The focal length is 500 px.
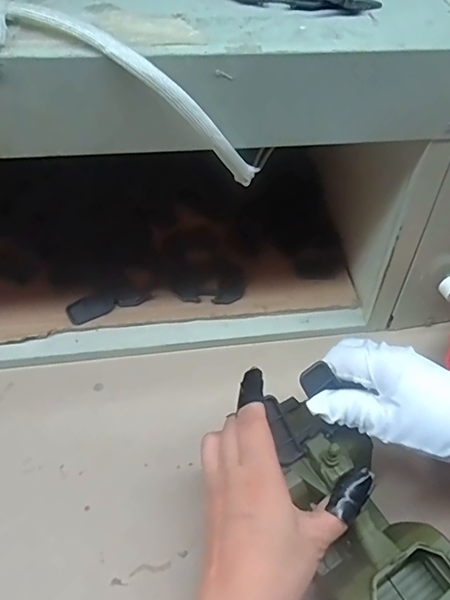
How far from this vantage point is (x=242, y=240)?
526 mm

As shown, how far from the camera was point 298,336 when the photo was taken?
1.534ft

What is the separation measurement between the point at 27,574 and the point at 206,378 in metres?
0.185

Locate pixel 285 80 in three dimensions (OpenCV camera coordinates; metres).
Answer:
(0.034, -0.125, 0.273)

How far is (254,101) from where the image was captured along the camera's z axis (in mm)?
280

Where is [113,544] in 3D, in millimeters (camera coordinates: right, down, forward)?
(-77, 170, 368)

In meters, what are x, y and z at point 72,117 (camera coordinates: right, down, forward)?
(-0.085, -0.102, 0.278)

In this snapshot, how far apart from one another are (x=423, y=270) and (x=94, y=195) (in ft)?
1.163

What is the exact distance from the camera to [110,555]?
1.191 feet

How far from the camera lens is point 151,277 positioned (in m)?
0.502

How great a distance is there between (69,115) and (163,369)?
0.788 feet

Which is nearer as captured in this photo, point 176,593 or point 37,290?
point 176,593

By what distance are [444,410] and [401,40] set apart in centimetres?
21.8

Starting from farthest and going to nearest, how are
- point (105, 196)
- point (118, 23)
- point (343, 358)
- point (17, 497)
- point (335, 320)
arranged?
point (105, 196)
point (335, 320)
point (17, 497)
point (343, 358)
point (118, 23)

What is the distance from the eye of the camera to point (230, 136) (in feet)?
0.957

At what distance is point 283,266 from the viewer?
1.663 feet

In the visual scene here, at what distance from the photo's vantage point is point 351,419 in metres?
0.327

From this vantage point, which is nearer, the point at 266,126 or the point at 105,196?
the point at 266,126

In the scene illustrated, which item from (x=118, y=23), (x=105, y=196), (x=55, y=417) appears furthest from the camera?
(x=105, y=196)

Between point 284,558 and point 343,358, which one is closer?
point 284,558

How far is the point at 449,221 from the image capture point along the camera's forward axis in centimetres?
39.5

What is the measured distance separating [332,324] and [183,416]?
0.163 m

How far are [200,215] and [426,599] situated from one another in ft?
1.303
